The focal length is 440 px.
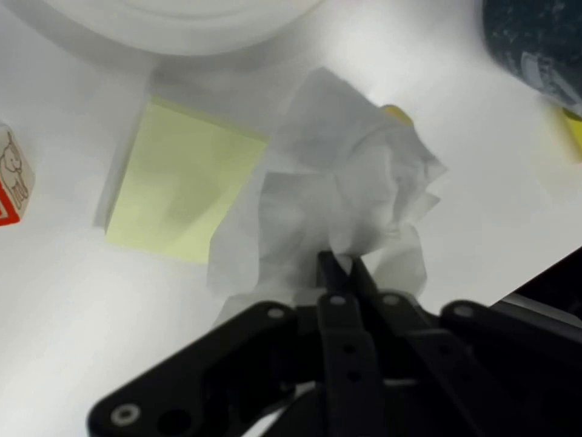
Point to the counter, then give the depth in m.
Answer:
(23, 328), 0.248 m

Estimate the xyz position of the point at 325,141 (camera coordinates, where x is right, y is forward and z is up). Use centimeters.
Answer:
(1.1, 15.3, 2.6)

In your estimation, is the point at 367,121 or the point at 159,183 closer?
the point at 367,121

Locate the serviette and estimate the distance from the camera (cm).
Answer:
(322, 203), 15.5 cm

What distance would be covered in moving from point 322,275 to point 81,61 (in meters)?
0.126

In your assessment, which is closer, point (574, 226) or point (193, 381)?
point (193, 381)

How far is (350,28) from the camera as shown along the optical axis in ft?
0.637

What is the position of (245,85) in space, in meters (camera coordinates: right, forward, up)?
(-0.020, 0.196, 0.059)

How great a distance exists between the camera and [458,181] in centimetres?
26.7

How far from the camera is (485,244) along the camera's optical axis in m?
0.309

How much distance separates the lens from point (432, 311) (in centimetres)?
34.2

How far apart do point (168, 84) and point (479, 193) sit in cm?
19.4

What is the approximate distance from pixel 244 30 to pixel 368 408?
0.155 m

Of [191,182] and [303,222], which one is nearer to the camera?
[303,222]

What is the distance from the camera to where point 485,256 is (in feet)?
1.041

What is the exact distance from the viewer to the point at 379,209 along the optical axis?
0.499 ft

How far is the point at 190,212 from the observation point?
22.0 centimetres

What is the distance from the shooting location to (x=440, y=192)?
0.268 metres

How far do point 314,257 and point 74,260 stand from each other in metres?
0.140
